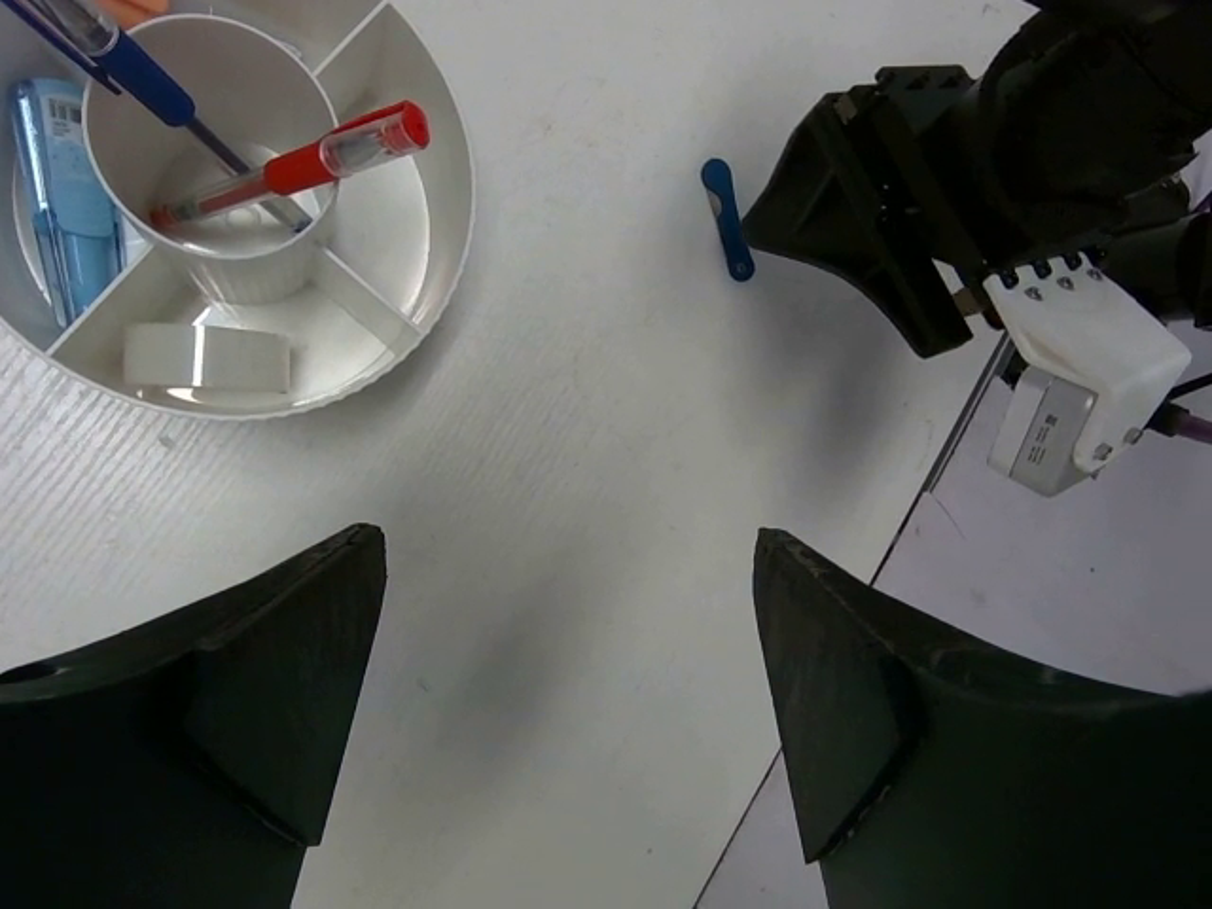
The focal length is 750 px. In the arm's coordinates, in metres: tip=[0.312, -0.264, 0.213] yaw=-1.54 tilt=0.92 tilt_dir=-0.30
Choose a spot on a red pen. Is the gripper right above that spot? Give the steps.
Red pen: at (389, 133)
Spot straight below the gripper: (408, 486)
Error right in the picture ≈ -0.029 m
Error up in the picture ≈ 0.094 m
Picture right, in the arm's axes = (cos(yaw), sin(yaw)) = (cos(-1.54), sin(-1.54)) = (0.031, -1.000)
Picture up, in the arm's axes = (-sin(yaw), cos(yaw)) = (1.000, 0.031)
Move = error right * picture right + error up * picture up = -0.029 * (0.031, -1.000) + 0.094 * (1.000, 0.031) = (0.093, 0.032) m
Goal = tip + move = (0.312, -0.264) + (0.093, 0.032) = (0.405, -0.232) m
Length of the move = sqrt(0.093^2 + 0.032^2) = 0.098 m
Lined up (within 0.02 m)? 0.098 >= 0.02, so no
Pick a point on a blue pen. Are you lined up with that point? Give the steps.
Blue pen: at (99, 36)
Spot straight below the gripper: (408, 486)
Error right in the picture ≈ -0.090 m
Error up in the picture ≈ 0.111 m
Picture right, in the arm's axes = (cos(yaw), sin(yaw)) = (cos(-1.54), sin(-1.54)) = (0.031, -1.000)
Picture up, in the arm's axes = (-sin(yaw), cos(yaw)) = (1.000, 0.031)
Move = error right * picture right + error up * picture up = -0.090 * (0.031, -1.000) + 0.111 * (1.000, 0.031) = (0.108, 0.093) m
Goal = tip + move = (0.312, -0.264) + (0.108, 0.093) = (0.420, -0.171) m
Length of the move = sqrt(0.108^2 + 0.093^2) = 0.143 m
Lined up (within 0.02 m)? 0.143 >= 0.02, so no
